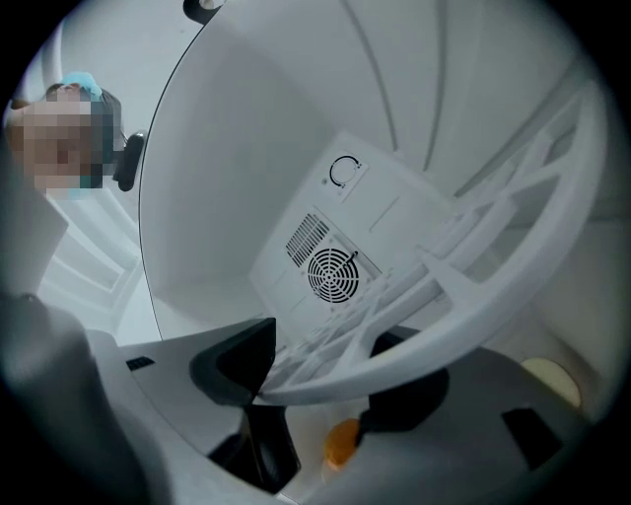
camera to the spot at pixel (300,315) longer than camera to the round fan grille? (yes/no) yes
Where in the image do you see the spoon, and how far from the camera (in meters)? not found
